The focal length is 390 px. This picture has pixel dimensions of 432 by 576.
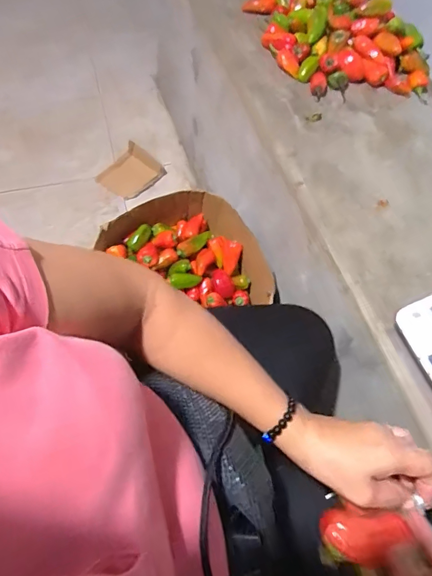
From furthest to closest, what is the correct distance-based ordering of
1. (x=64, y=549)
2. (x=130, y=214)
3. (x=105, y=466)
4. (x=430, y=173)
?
(x=130, y=214) → (x=430, y=173) → (x=105, y=466) → (x=64, y=549)

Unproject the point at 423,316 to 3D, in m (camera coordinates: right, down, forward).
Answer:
(0.276, 0.032, 0.570)

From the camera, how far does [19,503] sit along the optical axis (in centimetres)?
17.7

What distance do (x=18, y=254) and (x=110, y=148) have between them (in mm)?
1240

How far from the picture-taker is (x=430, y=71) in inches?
33.75

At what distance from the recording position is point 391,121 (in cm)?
82.1

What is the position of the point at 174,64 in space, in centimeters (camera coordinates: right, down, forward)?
(-14.0, -75.4, 121.5)

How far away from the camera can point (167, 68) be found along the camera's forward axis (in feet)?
4.089

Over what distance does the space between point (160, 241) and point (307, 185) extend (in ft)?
1.197

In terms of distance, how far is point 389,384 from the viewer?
0.602 metres

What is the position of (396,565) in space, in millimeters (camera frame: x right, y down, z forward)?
(127, 194, 326)

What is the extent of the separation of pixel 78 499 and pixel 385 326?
527 millimetres

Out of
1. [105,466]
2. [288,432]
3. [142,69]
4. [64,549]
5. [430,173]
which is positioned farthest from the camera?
[142,69]

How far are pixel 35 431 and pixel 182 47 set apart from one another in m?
1.272

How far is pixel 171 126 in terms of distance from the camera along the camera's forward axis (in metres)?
1.306

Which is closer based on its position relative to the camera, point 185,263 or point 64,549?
point 64,549

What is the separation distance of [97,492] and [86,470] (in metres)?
0.012

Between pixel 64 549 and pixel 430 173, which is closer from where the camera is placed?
pixel 64 549

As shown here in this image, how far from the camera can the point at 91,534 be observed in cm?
19.5

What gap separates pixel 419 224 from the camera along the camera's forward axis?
0.721 m

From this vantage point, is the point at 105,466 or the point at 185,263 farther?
the point at 185,263

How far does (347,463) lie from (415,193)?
553 mm

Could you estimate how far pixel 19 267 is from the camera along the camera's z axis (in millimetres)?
231
